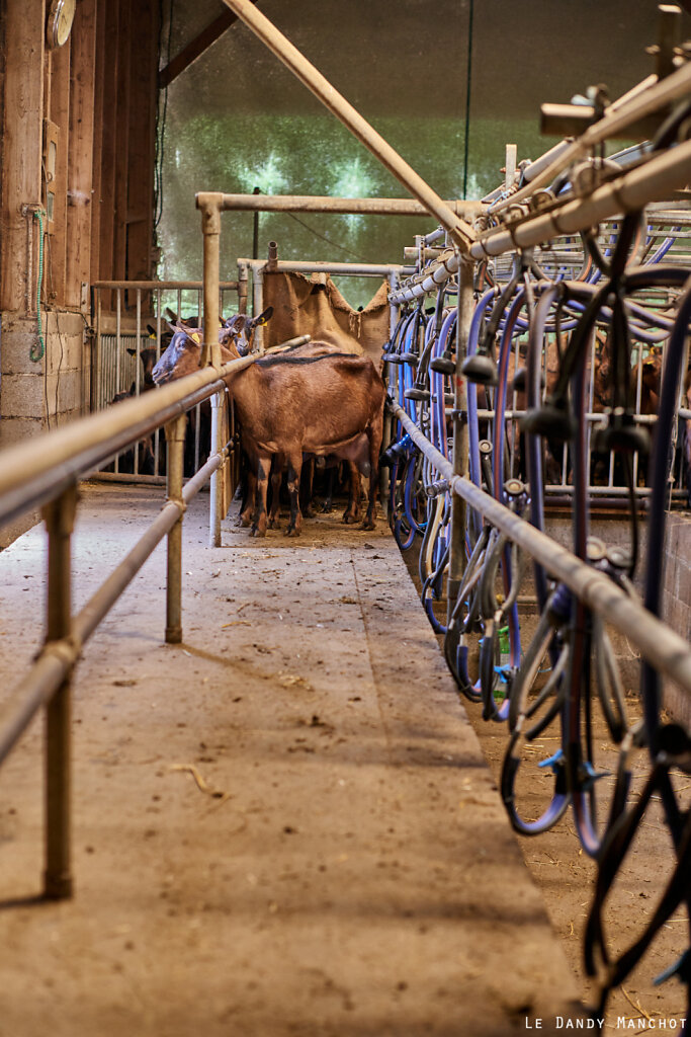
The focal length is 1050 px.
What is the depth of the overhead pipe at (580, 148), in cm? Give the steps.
Opposite edges: (497, 211), (662, 81)
Physical size ≈ 39.1 cm
Size in pixels = √((662 - 497)² + (211 - 81)²) = 210 px
Depth = focal length × physical size / size in pixels = 1050 × 39.1 / 210 = 195.5 cm
